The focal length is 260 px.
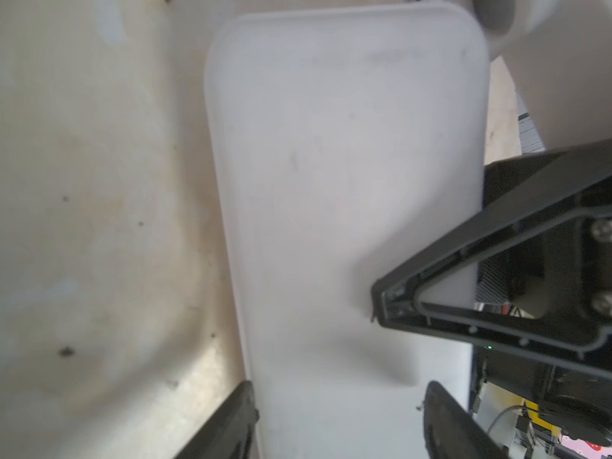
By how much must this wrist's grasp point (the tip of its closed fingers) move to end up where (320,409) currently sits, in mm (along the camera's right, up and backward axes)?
(-4, -10, -4)

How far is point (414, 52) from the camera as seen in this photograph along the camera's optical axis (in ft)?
0.240

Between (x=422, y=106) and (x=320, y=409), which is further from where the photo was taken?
(x=320, y=409)

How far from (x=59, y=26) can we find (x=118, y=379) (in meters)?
0.093

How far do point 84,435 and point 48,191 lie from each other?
0.068 meters

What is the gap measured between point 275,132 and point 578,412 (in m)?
0.358

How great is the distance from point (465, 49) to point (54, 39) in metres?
0.108

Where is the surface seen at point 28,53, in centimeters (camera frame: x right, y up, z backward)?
(-6.6, 3.9, -7.1)

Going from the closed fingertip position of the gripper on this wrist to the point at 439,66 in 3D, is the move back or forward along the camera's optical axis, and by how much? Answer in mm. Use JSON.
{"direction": "back", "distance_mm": 19}

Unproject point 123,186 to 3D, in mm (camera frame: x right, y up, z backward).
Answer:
(-54, 12, -83)

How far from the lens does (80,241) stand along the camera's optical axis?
3.10 inches

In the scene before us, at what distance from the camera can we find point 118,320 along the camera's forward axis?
85mm

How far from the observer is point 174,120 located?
89mm

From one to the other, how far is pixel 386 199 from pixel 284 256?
0.123ft

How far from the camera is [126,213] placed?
0.084m

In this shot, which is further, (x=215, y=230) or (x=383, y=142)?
(x=215, y=230)

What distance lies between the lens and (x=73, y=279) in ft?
0.257

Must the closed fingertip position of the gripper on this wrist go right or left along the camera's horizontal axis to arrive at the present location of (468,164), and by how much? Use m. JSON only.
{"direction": "right", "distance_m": 0.042}

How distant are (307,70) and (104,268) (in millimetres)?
80

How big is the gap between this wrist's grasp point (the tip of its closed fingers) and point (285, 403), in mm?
20

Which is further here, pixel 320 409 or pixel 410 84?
pixel 320 409

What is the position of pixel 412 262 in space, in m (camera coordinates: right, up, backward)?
(0.035, -0.010, -0.079)

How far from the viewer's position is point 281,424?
0.099 m

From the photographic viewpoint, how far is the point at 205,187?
0.096 m

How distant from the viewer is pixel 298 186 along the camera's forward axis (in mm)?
81
